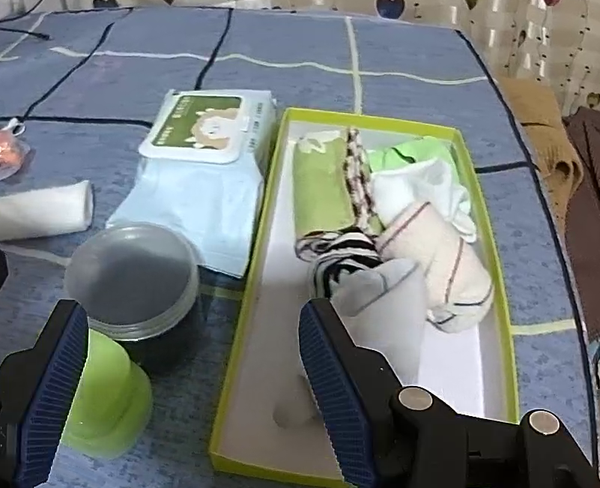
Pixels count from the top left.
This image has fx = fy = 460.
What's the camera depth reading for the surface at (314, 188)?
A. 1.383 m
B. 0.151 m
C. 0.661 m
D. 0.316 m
D.
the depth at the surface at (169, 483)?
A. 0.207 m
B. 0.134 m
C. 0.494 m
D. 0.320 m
A.
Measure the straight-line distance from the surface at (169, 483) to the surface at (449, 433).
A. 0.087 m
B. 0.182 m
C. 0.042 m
B.
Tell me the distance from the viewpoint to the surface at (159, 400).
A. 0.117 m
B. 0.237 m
B.
